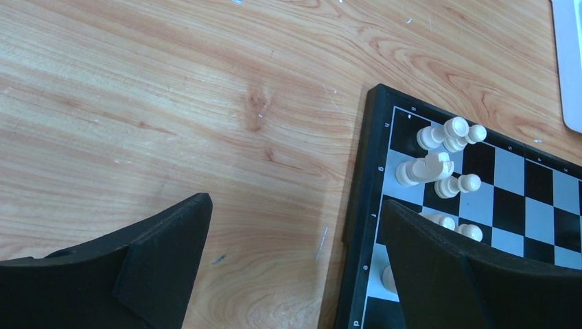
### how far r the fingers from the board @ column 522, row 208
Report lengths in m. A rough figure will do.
Around 0.19m.

